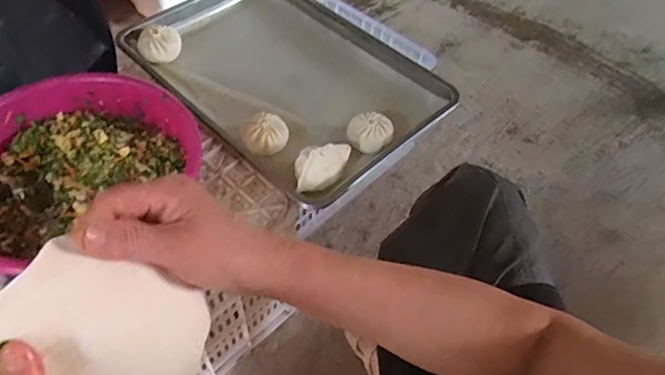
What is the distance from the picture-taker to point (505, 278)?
0.517 metres

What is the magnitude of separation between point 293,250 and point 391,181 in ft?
3.226

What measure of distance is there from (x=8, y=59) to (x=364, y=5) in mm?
1673

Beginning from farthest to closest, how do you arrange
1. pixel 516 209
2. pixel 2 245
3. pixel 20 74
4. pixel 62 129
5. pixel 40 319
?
pixel 20 74
pixel 62 129
pixel 2 245
pixel 516 209
pixel 40 319

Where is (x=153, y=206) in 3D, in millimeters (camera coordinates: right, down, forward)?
(-111, 12, 311)

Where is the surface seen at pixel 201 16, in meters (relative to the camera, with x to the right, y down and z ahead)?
(-0.316, -0.414, 1.215)

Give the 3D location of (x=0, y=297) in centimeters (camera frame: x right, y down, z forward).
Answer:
(-17.4, 5.8, 26.5)

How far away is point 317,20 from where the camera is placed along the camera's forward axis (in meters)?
1.184

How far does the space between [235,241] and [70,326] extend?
103 millimetres

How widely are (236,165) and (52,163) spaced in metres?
0.271

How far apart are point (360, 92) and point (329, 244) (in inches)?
13.63

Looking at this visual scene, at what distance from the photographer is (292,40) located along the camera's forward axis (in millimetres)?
1196

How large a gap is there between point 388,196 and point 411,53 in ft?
1.175

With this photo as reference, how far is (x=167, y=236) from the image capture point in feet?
0.990

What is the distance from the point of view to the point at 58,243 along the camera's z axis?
285 millimetres

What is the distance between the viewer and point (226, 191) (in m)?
0.806

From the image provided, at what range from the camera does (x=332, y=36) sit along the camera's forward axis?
1.163 m

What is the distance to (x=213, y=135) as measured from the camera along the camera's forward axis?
2.845 feet

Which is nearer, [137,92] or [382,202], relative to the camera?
[137,92]

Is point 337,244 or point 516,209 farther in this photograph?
point 337,244

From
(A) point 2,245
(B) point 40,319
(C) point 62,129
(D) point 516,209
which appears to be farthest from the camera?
(C) point 62,129

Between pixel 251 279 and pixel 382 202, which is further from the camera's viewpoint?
pixel 382 202

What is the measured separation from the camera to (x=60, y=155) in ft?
2.437
